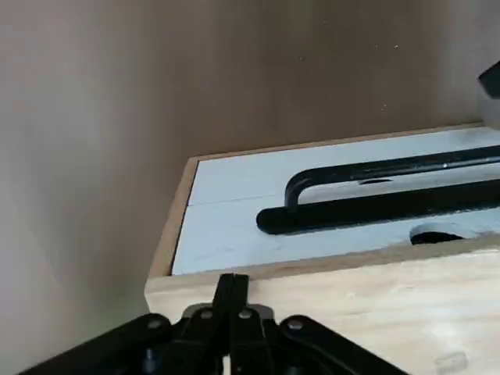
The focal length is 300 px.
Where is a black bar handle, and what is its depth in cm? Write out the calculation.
Position in the image: (306, 179)
Edge pixels: (285, 193), (480, 147)
Span in pixels = √((480 - 285)² + (193 - 147)²) = 200 px
Physical span ≈ 12.5 cm
Distance from the camera = focal length × physical span / span in pixels = 300 × 12.5 / 200 = 18.8 cm
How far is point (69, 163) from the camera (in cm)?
34.0
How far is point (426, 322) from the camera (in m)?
0.182
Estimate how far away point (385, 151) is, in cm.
30.0
